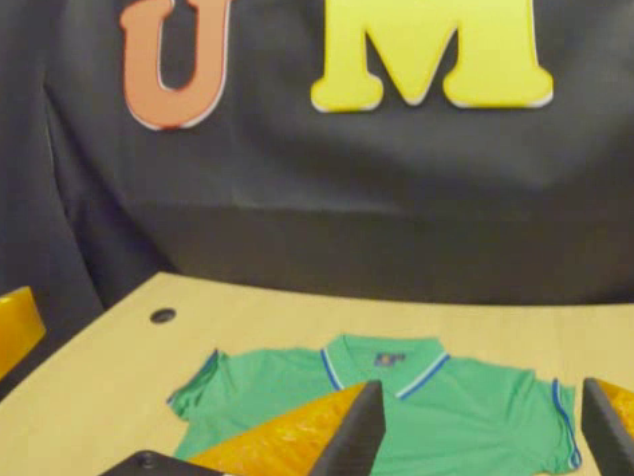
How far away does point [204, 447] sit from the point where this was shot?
The estimated depth of point [204, 447] from the camera is 45.5cm.
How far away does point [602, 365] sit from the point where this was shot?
The estimated depth of point [602, 365] from the camera is 45.0cm.
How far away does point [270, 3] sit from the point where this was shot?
The estimated depth of point [270, 3] from the camera is 60.4cm.
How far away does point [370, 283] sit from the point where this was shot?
The estimated depth of point [370, 283] from the camera is 73.2cm.
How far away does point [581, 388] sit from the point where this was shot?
The estimated depth of point [581, 388] from the camera is 42.6cm.
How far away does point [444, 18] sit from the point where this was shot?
The estimated depth of point [444, 18] from the camera is 50.0cm.
